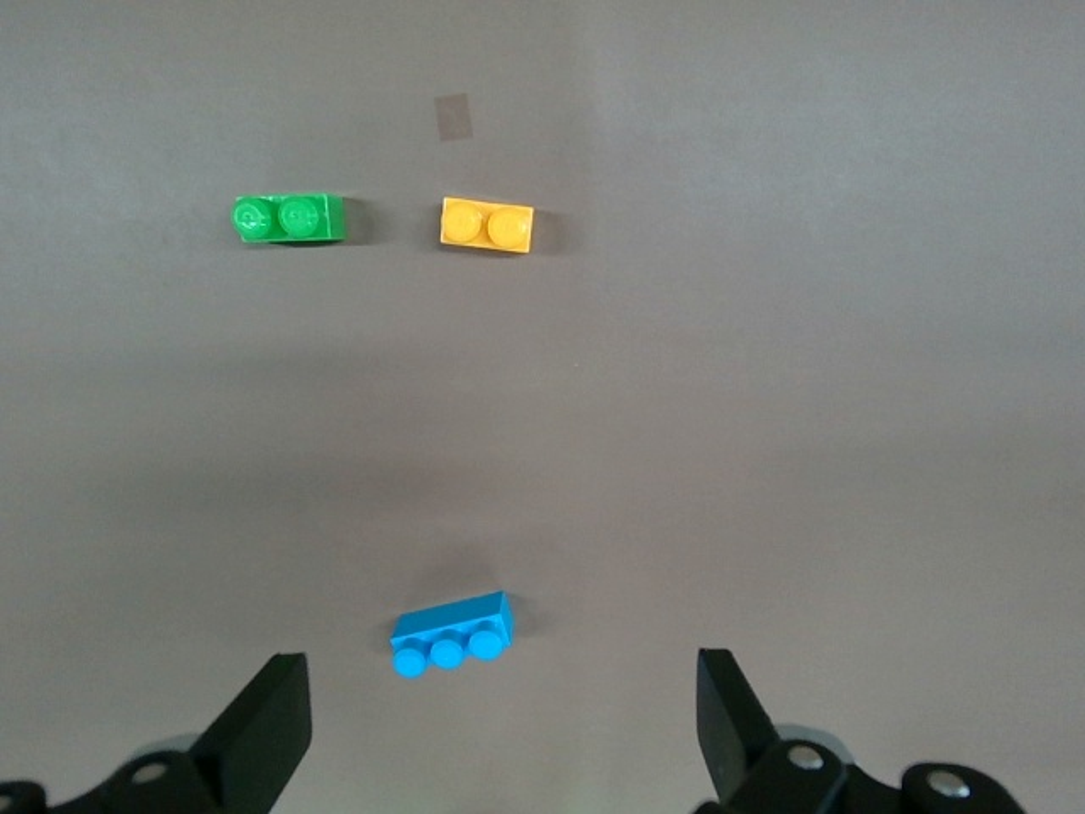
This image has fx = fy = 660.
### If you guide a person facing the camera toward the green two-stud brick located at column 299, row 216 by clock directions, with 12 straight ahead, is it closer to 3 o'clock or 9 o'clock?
3 o'clock

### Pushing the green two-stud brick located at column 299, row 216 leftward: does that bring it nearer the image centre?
no

